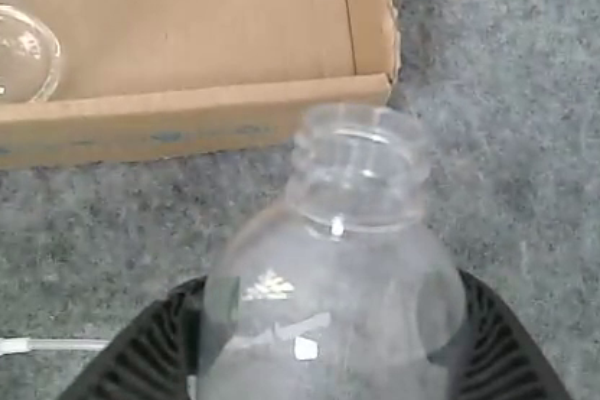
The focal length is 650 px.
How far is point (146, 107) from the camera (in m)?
0.157
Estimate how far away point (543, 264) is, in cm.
21.2
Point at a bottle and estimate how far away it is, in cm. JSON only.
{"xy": [332, 327], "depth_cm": 10.6}
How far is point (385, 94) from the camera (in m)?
0.167
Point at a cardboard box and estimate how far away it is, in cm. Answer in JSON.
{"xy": [201, 46], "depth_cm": 21.4}
